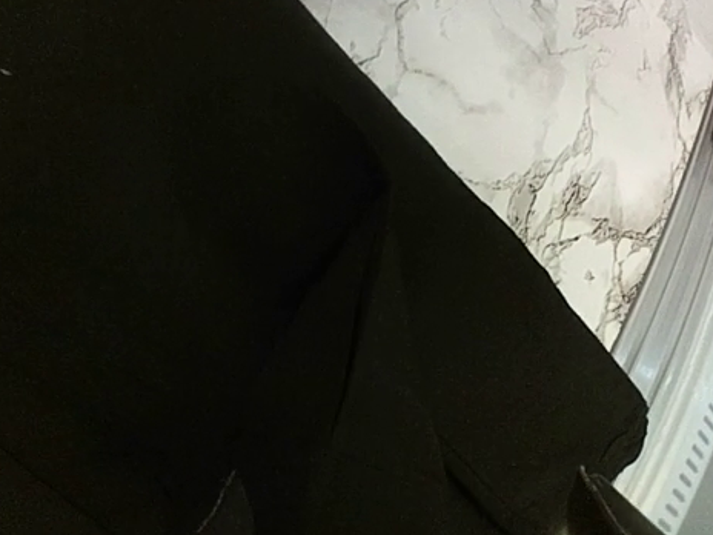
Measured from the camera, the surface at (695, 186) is 30.0 centimetres away.
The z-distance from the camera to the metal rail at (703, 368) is 27.9 centimetres.
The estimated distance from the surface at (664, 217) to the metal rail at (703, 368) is 10.3 centimetres.
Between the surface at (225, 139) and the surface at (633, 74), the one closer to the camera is the surface at (225, 139).
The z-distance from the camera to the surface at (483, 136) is 24.5 centimetres.
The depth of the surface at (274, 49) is 21.0 centimetres.
